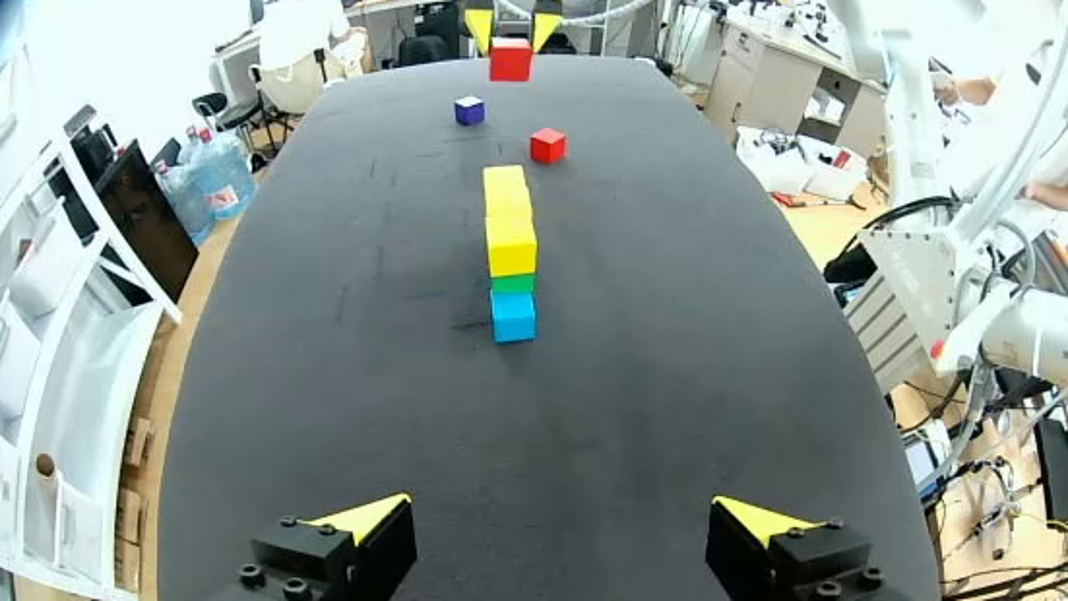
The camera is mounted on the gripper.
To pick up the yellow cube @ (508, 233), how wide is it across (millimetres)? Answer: 31 millimetres
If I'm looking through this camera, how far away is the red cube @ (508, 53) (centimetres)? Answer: 24.0 centimetres
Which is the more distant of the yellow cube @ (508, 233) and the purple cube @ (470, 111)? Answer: The purple cube
